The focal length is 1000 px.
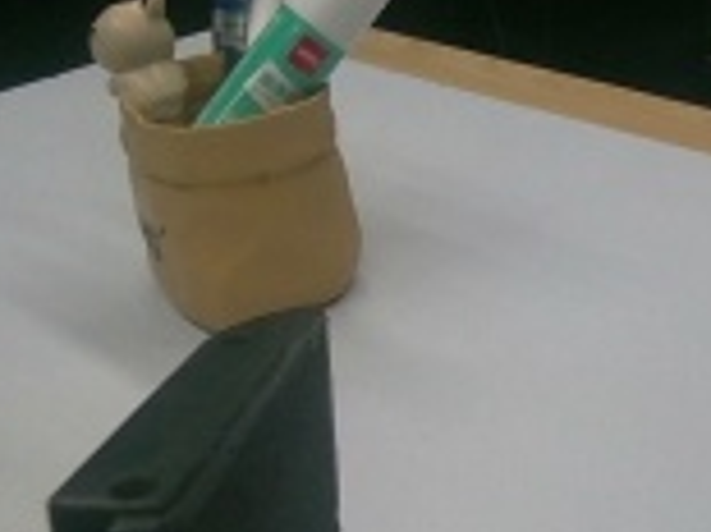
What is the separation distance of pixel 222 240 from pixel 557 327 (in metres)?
0.115

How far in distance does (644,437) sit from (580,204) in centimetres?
16.0

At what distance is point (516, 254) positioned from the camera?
0.387 metres

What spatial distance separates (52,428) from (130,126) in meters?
0.097

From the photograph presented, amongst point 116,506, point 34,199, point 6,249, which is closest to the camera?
point 116,506

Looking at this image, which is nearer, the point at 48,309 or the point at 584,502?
the point at 584,502

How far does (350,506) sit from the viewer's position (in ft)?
0.901

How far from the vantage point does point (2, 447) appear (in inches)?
12.62

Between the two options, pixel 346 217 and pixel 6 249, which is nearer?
pixel 346 217

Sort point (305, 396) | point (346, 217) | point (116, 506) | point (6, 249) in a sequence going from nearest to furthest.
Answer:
1. point (116, 506)
2. point (305, 396)
3. point (346, 217)
4. point (6, 249)

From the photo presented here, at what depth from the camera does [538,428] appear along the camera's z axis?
29.3 centimetres

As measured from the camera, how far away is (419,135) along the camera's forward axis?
510 millimetres

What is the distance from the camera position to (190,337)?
36.4 centimetres

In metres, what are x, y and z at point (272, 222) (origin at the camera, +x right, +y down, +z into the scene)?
(-0.025, -0.014, 0.341)

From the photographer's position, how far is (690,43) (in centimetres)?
153.1

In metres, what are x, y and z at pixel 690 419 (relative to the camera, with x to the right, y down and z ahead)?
(0.100, 0.046, 0.285)

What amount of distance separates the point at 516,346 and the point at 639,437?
62 millimetres

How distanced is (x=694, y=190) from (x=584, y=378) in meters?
0.149

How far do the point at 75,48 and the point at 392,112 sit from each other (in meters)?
0.658

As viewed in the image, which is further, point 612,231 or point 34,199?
point 34,199

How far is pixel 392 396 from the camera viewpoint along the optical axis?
0.317 m

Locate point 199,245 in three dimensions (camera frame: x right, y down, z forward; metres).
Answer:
(-0.049, -0.006, 0.342)

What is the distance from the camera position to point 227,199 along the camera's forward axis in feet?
1.094
